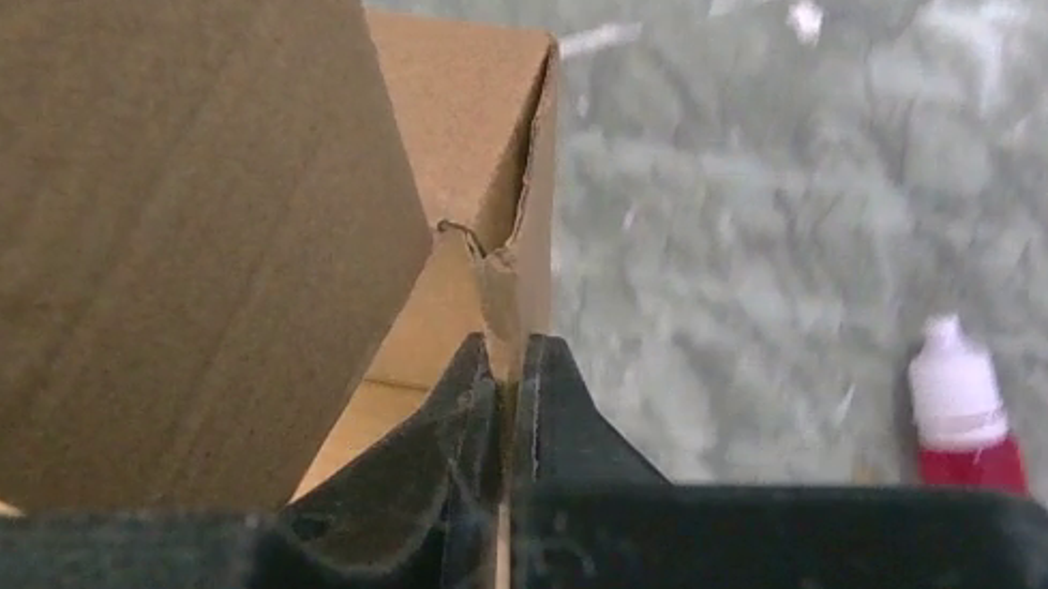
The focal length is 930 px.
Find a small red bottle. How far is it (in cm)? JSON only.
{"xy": [959, 414], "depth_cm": 18.6}
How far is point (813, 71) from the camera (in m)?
0.209
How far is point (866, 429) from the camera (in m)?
0.207
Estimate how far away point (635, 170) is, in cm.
21.8
